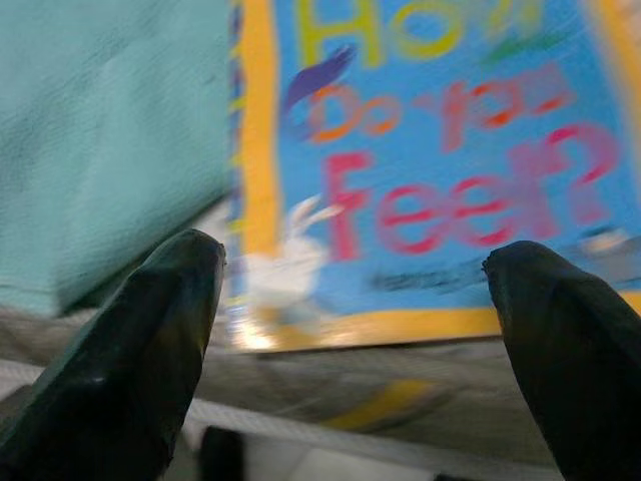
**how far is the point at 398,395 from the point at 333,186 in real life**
8.2cm

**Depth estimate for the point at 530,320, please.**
8.1cm

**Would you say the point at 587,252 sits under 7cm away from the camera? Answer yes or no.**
no

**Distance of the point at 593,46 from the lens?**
15.9cm

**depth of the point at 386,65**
17.1cm

